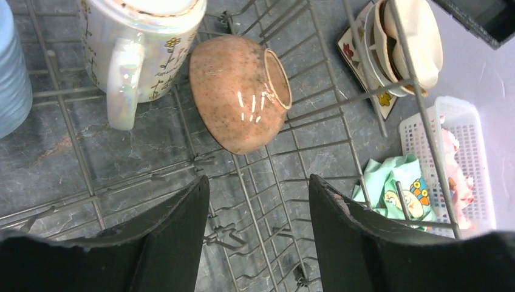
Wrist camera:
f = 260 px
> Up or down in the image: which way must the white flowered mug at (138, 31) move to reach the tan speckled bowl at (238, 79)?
down
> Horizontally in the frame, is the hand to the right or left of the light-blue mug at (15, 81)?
right
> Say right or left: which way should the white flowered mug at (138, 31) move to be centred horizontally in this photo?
right
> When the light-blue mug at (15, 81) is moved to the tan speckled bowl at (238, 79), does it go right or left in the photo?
right
